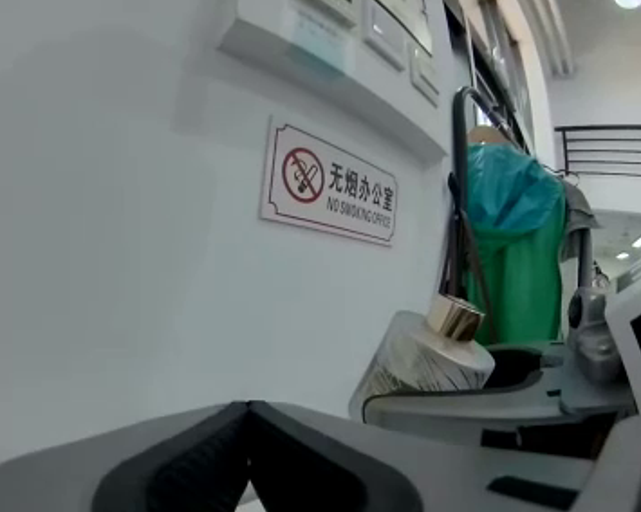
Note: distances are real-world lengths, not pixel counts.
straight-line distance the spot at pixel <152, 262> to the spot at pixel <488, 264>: 25.4 inches.
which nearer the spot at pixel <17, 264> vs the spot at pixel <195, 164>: The spot at pixel <17, 264>.
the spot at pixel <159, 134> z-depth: 7.8 inches.
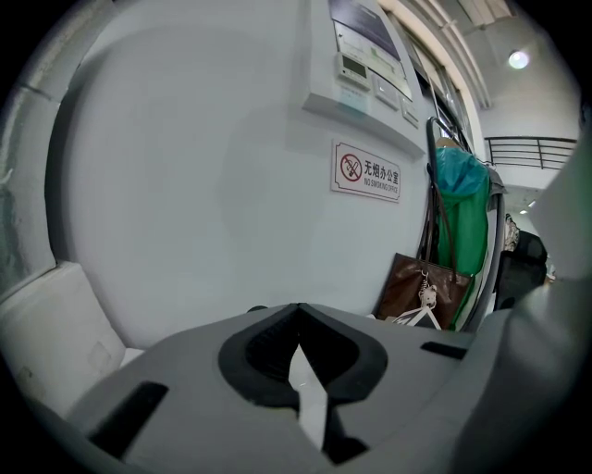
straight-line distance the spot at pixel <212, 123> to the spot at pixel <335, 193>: 10.9 inches.
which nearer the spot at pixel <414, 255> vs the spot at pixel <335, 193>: The spot at pixel <335, 193>.
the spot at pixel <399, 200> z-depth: 14.3 inches.
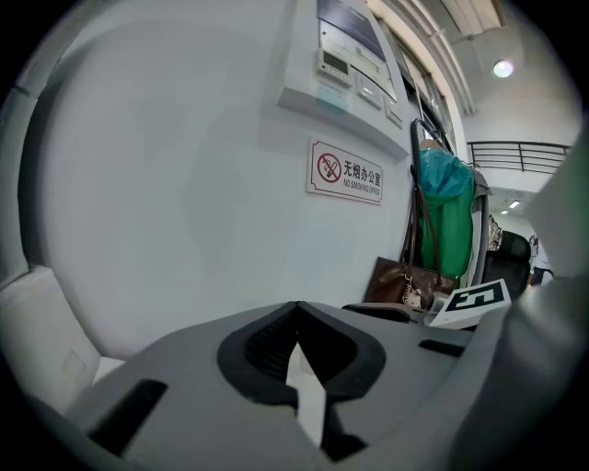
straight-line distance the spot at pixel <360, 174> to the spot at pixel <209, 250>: 14.7 inches.
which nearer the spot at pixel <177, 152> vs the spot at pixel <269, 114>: The spot at pixel <177, 152>.
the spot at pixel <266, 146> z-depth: 8.6 inches.
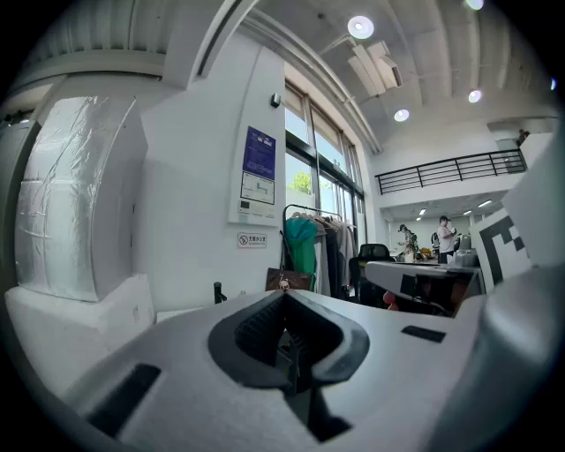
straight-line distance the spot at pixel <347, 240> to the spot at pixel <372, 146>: 210.9 inches.
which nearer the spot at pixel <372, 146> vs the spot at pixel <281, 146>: The spot at pixel <281, 146>.
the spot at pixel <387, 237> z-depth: 182.3 inches.
